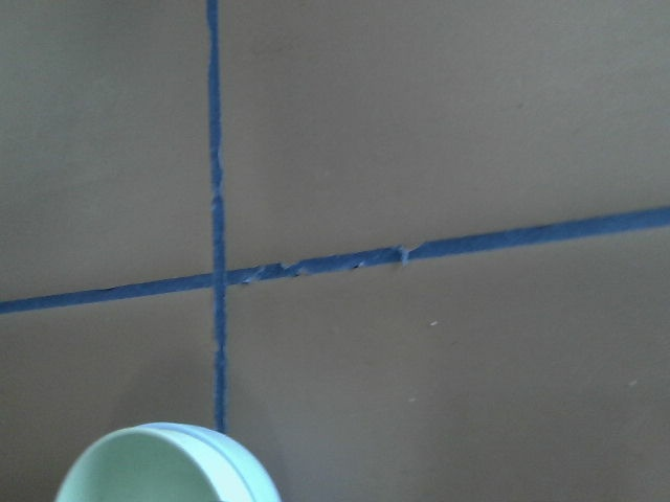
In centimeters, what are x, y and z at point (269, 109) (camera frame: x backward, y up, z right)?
(-34.0, 9.9, -4.7)

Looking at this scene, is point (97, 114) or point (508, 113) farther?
point (97, 114)

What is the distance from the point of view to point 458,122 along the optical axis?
0.293 metres

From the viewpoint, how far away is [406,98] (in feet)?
1.006

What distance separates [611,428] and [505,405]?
0.167ft

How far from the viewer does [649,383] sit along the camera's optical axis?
23.8 cm

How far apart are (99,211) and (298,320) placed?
0.192m

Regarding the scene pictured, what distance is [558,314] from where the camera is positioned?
0.844ft

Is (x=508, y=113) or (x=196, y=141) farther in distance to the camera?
(x=196, y=141)

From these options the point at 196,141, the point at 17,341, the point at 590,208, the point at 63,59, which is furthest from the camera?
the point at 63,59

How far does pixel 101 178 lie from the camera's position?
0.384 meters

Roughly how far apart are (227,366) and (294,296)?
6.5cm

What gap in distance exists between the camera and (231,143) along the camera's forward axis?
13.63 inches

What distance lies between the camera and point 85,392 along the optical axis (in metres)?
0.355

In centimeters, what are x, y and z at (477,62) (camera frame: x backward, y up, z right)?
(-29.4, 11.4, 8.6)

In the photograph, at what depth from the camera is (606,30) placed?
27.2 centimetres

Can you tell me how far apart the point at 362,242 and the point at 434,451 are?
12.7 cm

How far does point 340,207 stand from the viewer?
310 mm

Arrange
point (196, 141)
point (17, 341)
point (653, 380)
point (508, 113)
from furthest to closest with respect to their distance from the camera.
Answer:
point (17, 341) > point (196, 141) > point (508, 113) > point (653, 380)

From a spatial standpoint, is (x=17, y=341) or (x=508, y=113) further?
(x=17, y=341)

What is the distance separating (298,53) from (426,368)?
0.229m

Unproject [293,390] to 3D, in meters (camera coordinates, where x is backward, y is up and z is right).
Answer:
(-0.301, -0.088, -0.027)

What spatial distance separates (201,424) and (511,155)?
0.257 m
